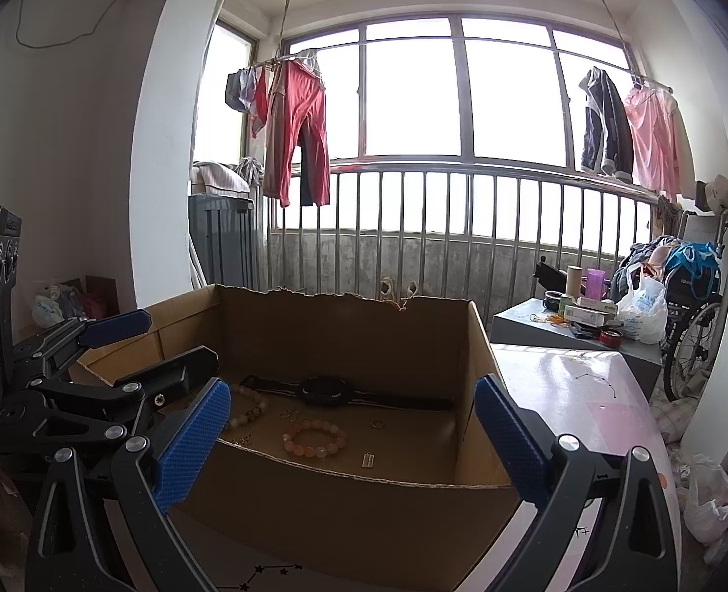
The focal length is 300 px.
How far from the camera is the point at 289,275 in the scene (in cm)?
228.3

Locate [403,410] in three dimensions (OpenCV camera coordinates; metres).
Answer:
(0.044, 0.126, 0.318)

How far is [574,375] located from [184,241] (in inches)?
51.00

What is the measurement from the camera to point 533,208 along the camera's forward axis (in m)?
1.636

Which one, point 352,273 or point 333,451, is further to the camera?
point 352,273

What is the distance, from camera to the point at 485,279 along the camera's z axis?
187.1 centimetres

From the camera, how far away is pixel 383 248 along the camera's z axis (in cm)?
204.7

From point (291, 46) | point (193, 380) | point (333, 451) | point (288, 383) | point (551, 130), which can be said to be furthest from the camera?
point (291, 46)

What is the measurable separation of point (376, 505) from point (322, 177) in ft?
6.286

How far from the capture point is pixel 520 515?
17.3 centimetres

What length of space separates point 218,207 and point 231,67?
145.1 centimetres

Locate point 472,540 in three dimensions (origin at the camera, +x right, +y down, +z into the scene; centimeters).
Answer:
(4.8, 10.3, 9.1)

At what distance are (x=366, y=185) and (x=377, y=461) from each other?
1953 millimetres

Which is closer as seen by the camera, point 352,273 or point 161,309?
point 161,309

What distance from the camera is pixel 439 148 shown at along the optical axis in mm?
1893

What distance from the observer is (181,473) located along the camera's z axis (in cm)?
7.0

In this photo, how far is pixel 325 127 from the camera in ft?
5.668

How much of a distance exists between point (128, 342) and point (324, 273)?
198.2cm

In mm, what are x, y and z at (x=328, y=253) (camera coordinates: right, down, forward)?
(-251, -305, 2153)

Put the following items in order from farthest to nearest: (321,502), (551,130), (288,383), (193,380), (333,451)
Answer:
(551,130) → (288,383) → (333,451) → (193,380) → (321,502)

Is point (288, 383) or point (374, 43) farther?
point (374, 43)

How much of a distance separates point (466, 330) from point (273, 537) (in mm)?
255

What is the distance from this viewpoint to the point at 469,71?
163.9 cm
